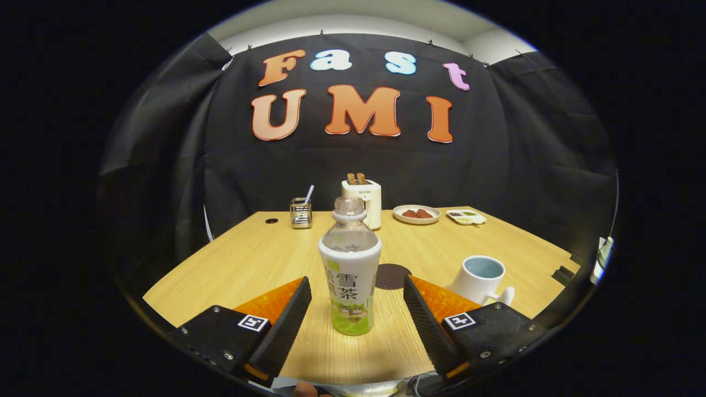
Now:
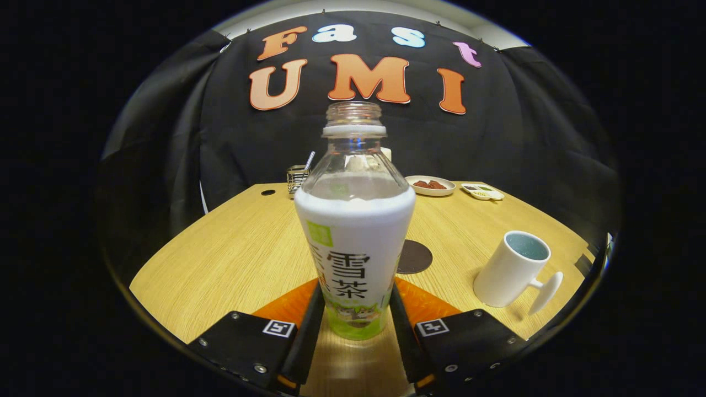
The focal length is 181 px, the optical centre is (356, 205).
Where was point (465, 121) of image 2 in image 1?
[451, 148]
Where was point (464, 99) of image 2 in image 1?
[451, 127]
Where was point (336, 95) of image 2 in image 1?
[332, 128]
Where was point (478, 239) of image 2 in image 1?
[455, 261]
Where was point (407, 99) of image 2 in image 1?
[397, 132]
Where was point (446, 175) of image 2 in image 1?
[433, 202]
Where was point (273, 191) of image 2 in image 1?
[276, 219]
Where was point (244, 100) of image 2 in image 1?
[246, 127]
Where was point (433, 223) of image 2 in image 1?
[416, 248]
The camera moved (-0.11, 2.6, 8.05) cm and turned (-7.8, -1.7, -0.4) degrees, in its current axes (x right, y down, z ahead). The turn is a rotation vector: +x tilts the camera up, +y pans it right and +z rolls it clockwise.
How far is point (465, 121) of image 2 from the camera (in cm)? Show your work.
Match in image 1: (451, 148)
Lens distortion: too large to triangulate
Depth ≈ 67.1 cm
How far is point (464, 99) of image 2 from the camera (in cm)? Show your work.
Match in image 1: (451, 127)
Lens distortion: too large to triangulate
Depth ≈ 62.2 cm
